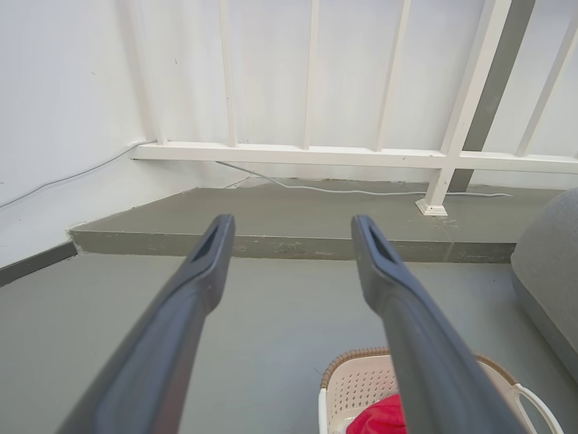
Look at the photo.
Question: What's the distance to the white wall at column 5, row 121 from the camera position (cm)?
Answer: 54.4

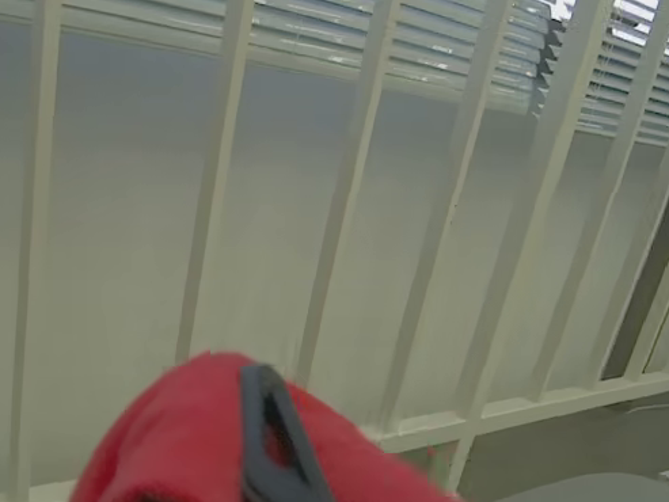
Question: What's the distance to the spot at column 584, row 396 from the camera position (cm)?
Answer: 132.5

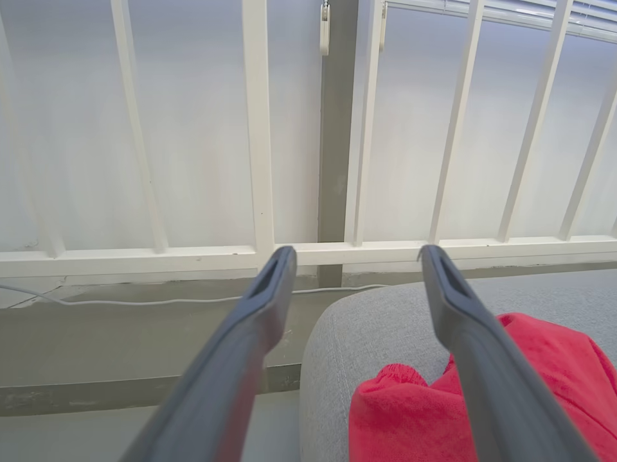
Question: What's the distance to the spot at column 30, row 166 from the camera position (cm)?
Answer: 58.3

